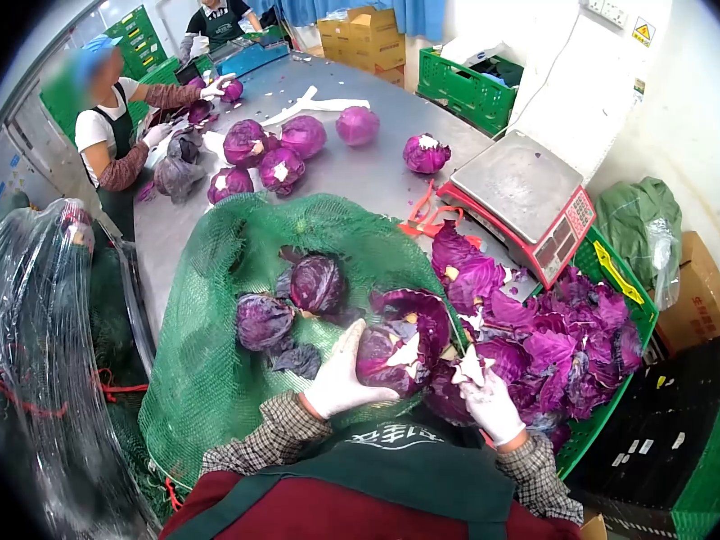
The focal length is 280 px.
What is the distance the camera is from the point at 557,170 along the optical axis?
494mm

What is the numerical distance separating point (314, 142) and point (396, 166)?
0.757 feet

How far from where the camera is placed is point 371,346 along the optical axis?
0.38 metres

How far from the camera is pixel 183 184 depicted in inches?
28.64

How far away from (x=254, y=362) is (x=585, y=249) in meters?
0.99

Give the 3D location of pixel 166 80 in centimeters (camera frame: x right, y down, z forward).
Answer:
(-133.3, -126.6, 116.5)

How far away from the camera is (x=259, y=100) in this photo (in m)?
0.98

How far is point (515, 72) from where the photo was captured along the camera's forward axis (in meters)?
1.08

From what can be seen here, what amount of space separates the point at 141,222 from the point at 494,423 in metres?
1.17

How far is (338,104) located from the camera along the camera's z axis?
0.83m

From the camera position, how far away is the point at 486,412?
307mm

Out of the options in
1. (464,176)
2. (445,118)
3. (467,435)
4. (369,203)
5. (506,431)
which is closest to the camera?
(506,431)

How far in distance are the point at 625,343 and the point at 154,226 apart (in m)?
1.49

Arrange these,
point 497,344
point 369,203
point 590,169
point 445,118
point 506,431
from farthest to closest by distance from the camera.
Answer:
point 590,169, point 445,118, point 369,203, point 497,344, point 506,431

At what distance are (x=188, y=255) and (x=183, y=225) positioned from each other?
1.016ft

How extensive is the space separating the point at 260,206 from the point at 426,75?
1373mm

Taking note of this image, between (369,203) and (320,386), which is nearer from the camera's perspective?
(320,386)

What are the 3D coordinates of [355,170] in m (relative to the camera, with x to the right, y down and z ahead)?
(-0.014, -0.268, 0.709)

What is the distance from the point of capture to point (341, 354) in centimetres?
38.0

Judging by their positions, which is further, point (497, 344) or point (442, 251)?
point (442, 251)

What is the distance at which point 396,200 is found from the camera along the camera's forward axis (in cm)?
64.0

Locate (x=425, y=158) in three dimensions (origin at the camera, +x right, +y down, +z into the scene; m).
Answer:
(0.150, -0.260, 0.594)
